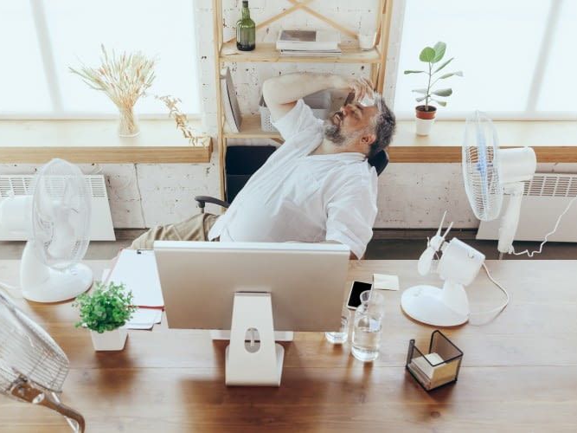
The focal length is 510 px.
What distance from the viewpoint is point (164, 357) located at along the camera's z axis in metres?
1.48

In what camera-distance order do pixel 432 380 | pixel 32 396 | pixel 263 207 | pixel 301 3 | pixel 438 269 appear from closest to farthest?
pixel 32 396 → pixel 432 380 → pixel 438 269 → pixel 263 207 → pixel 301 3

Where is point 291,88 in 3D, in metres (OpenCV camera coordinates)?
(0.01, -0.67, 2.66)

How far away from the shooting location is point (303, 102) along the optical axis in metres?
2.61

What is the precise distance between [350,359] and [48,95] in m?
2.69

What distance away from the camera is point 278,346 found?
1515 millimetres

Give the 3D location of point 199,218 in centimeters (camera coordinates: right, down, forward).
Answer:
(-46, 1, 259)

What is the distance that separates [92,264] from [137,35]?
5.57 ft

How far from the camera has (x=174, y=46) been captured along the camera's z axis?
3046 mm

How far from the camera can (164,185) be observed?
325 cm

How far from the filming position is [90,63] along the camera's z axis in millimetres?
3033

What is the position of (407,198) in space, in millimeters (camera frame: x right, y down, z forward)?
(791, -119, 3397)

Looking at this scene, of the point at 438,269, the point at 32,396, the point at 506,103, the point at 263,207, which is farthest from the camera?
the point at 506,103

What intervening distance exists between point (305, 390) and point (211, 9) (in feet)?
6.99

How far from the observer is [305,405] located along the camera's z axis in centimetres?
134

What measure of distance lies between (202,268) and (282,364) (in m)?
0.39

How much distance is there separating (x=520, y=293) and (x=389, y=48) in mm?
1743

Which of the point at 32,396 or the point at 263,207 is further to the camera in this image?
the point at 263,207

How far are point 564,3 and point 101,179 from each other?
2.98 meters

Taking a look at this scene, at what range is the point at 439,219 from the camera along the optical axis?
348 centimetres

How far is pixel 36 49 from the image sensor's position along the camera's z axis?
303 centimetres

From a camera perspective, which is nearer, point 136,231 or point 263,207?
point 263,207

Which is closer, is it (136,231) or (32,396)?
(32,396)
